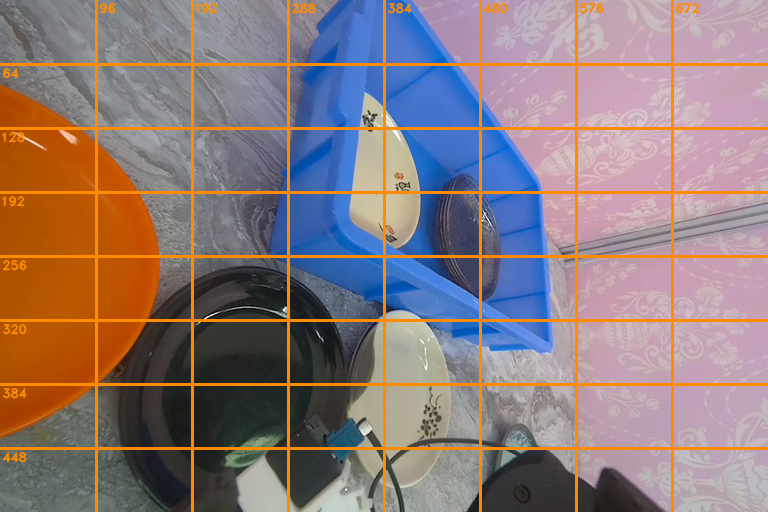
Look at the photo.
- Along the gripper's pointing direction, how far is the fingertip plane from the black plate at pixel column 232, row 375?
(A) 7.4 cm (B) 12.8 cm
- (B) 12.8 cm
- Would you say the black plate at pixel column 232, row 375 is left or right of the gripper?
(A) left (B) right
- (A) left
